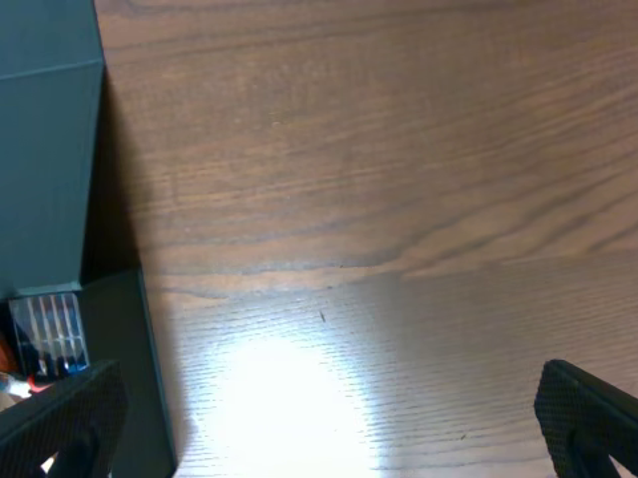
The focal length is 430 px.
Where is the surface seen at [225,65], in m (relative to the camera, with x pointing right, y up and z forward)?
(-0.072, 0.134, 0.333)

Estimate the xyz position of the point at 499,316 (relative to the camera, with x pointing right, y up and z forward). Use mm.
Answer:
(143, -62, 338)

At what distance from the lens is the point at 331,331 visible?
350mm

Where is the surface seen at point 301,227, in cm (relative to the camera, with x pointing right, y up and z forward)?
(-1.4, 0.9, 34.3)

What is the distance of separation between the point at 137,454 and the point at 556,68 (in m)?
0.423

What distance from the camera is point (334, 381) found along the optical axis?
35.5cm

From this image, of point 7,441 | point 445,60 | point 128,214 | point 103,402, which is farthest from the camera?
point 128,214

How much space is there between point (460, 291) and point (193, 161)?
0.772 ft

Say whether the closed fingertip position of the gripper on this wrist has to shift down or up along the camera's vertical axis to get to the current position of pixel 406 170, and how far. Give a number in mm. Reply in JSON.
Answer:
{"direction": "up", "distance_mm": 87}

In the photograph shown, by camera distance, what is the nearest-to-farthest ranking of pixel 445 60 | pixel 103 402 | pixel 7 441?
pixel 7 441 → pixel 103 402 → pixel 445 60

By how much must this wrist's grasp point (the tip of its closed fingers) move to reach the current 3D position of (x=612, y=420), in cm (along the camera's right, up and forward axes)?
(4.7, 0.4, -2.4)

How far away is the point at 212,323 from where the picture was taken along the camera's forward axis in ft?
1.174

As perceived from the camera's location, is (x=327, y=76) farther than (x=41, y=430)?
Yes

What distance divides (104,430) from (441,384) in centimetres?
30.8

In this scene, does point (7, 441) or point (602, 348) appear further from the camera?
point (602, 348)

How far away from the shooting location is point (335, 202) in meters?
0.338

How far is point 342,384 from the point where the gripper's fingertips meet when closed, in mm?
274

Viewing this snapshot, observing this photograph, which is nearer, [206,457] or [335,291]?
[335,291]

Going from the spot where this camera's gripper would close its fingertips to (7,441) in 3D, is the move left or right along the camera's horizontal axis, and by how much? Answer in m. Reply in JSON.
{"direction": "left", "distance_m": 0.046}

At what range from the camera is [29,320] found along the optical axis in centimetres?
35.2

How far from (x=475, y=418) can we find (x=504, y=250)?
0.462 feet

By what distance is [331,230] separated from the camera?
1.119ft

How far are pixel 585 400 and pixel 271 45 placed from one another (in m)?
0.319

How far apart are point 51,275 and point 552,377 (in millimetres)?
290

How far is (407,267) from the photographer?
1.114ft

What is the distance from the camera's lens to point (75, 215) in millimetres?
291

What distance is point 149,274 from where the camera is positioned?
0.357 meters
